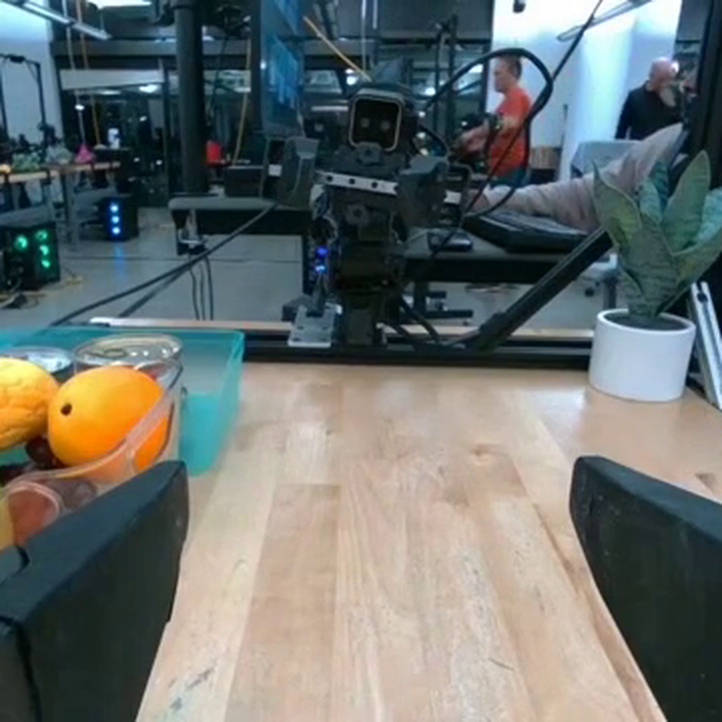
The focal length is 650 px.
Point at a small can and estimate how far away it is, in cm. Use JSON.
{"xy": [147, 351], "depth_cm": 52.7}
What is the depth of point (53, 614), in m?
0.064
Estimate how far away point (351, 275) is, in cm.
74.1
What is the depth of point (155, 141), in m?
4.860
